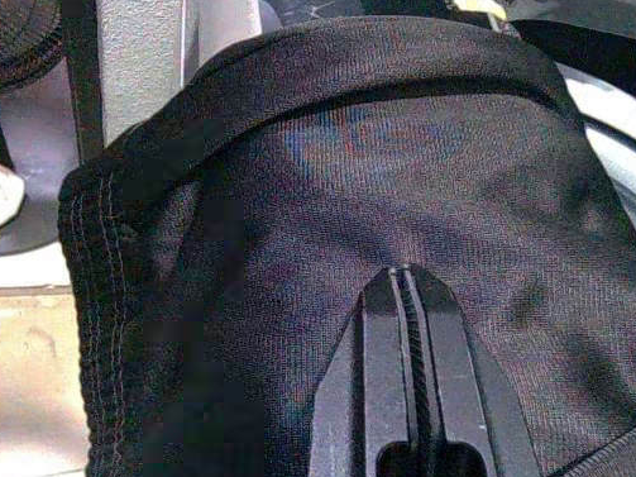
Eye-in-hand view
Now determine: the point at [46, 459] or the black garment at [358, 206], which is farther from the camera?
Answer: the point at [46, 459]
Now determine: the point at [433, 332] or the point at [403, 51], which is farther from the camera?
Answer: the point at [403, 51]
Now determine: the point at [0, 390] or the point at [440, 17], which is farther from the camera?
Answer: the point at [0, 390]
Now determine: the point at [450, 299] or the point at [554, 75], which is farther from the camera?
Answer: the point at [554, 75]
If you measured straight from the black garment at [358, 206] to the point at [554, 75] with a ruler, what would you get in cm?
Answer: 8.2 cm
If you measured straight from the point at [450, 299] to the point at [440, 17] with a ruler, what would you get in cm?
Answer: 11.3 cm
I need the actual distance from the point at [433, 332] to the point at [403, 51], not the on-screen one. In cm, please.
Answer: 7.7 cm
